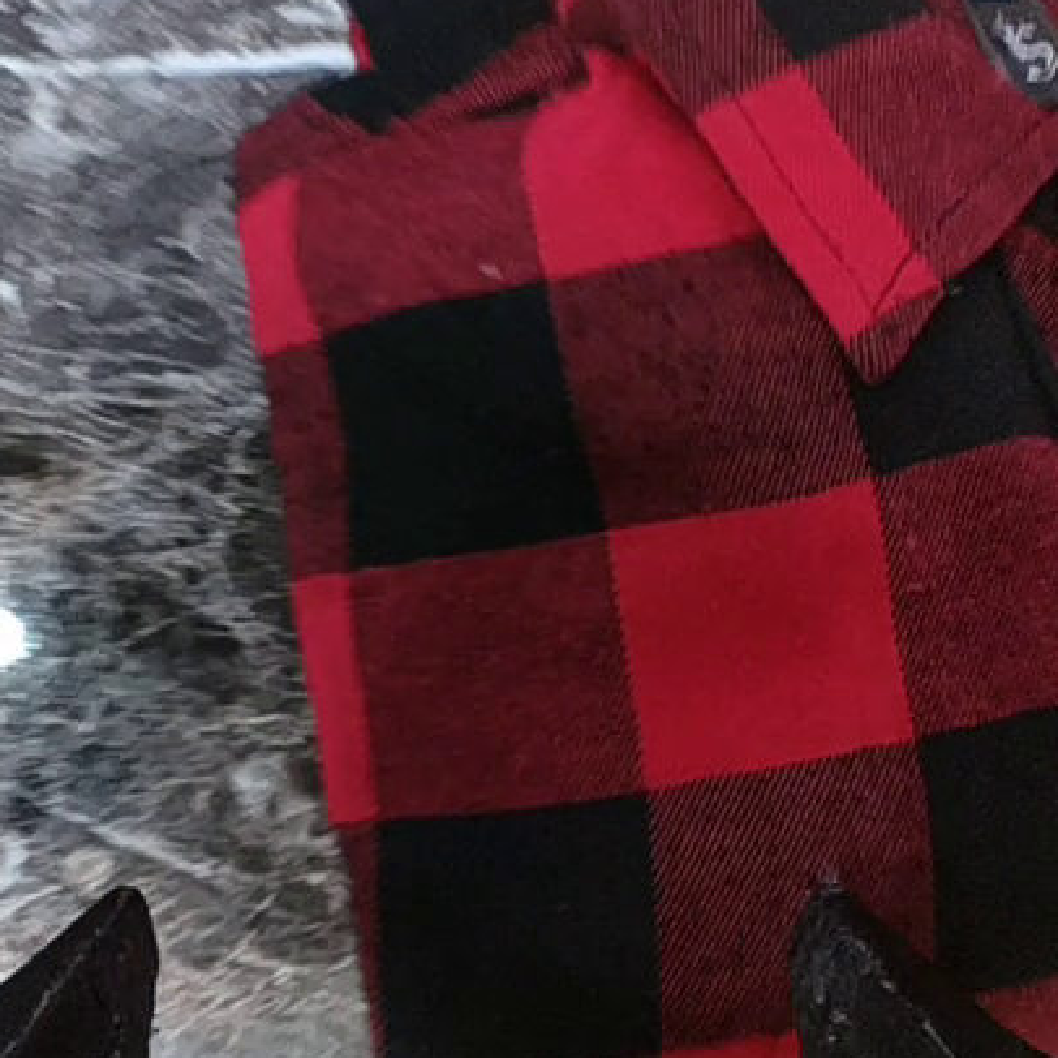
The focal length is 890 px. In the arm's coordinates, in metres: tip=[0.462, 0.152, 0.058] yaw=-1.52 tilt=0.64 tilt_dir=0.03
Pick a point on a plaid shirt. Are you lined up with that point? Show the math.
Plaid shirt: pixel (803, 423)
Spot straight below the gripper: (473, 896)
Offset right in the picture ≈ 0.044 m
Offset up in the picture ≈ 0.064 m
Picture right, in the arm's axes = (cos(yaw), sin(yaw)) = (cos(-1.52), sin(-1.52)) = (0.051, -0.999)
Picture up, in the arm's axes = (-sin(yaw), cos(yaw)) = (0.999, 0.051)
Move = offset right × picture right + offset up × picture up = 0.044 × (0.051, -0.999) + 0.064 × (0.999, 0.051) = (0.066, -0.041) m
Target = tip + move = (0.462, 0.152) + (0.066, -0.041) = (0.528, 0.111) m
Distance to move = √(0.066² + (-0.041)²) = 0.078 m
Lined up (within 0.02 m)? 0.078 ≥ 0.02, so no
